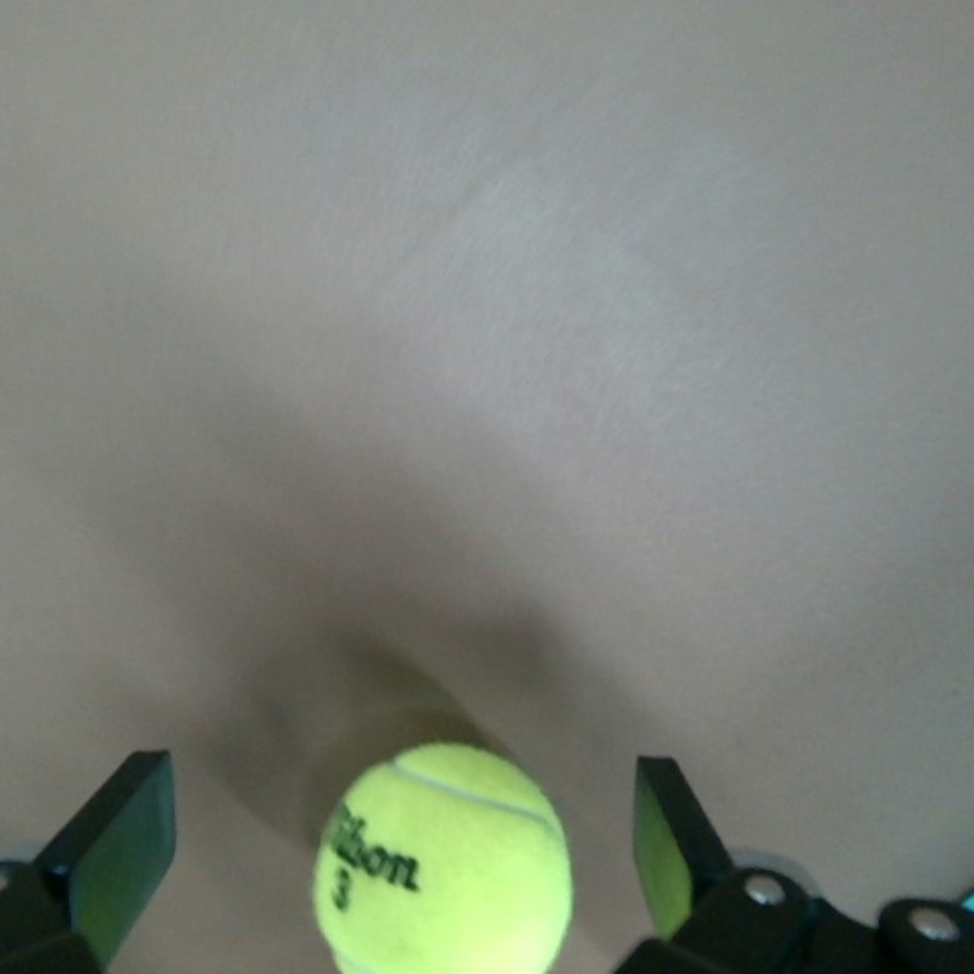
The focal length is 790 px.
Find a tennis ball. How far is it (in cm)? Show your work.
Location: (443, 855)
Opposite edges: (317, 858), (569, 858)
Size in pixels = 569 − 317 = 252 px
Actual size ≈ 5.9 cm
Depth = focal length × actual size / size in pixels = 790 × 5.9 / 252 = 18.5 cm
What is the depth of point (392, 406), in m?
0.221
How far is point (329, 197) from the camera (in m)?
0.213
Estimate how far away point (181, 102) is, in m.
0.209
